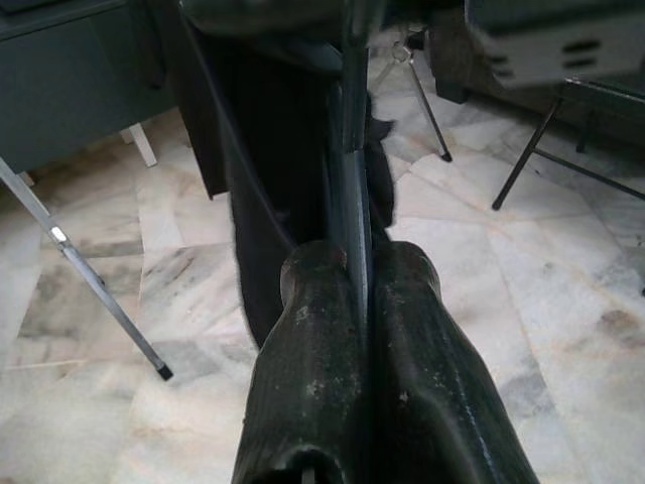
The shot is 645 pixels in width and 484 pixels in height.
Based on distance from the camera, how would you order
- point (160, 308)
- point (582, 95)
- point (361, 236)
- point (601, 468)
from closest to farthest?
point (361, 236) → point (601, 468) → point (582, 95) → point (160, 308)

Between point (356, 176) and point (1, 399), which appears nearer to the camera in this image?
point (356, 176)

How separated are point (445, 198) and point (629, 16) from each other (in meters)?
1.21

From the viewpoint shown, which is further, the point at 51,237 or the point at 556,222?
the point at 556,222

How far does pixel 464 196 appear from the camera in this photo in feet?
4.08

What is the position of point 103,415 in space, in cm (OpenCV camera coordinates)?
(-47.9, 37.2, 87.5)

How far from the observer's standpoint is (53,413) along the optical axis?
888mm

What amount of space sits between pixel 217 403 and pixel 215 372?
0.07m

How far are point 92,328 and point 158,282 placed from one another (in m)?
0.19

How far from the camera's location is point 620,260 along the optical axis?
1.02 m

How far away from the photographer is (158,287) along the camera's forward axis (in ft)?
3.62

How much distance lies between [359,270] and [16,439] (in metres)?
1.10

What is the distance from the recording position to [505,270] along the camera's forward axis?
40.76 inches

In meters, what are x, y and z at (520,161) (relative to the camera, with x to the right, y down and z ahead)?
(0.530, -0.220, 1.115)

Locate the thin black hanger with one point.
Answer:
(353, 152)

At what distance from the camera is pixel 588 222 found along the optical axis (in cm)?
112.1

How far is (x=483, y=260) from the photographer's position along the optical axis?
1.06 m

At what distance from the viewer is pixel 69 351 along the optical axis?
0.99 m
